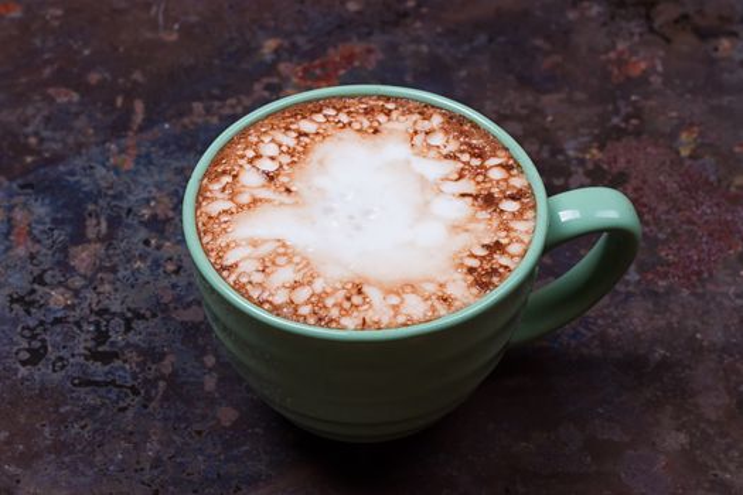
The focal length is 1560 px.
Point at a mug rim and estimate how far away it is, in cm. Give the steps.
Location: (378, 331)
Opposite edges: (183, 221), (545, 215)
Size in the image = √((545 − 183)² + (221 − 215)²) = 362 px
Real size ≈ 10.1 cm
Depth = focal length × real size ÷ size in the image = 1560 × 10.1 ÷ 362 = 43.5 cm
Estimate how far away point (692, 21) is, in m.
0.65
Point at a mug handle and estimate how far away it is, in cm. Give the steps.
Location: (590, 266)
Opposite edges: (522, 344), (617, 191)
Size in the image = √((617 − 522)² + (344 − 191)²) = 180 px
Real size ≈ 5.5 cm
Depth = focal length × real size ÷ size in the image = 1560 × 5.5 ÷ 180 = 47.7 cm
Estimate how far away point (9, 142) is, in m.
0.59
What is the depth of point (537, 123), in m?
0.60
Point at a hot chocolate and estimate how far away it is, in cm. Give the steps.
Location: (364, 212)
Opposite edges: (197, 212), (534, 212)
Size in the image = 534 − 197 = 337 px
Real size ≈ 9.8 cm
Depth = focal length × real size ÷ size in the image = 1560 × 9.8 ÷ 337 = 45.4 cm
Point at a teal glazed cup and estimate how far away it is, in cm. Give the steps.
Location: (412, 352)
Opposite edges: (234, 361), (637, 242)
Size in the image = √((637 − 234)² + (361 − 242)²) = 420 px
Real size ≈ 11.9 cm
Depth = focal length × real size ÷ size in the image = 1560 × 11.9 ÷ 420 = 44.2 cm
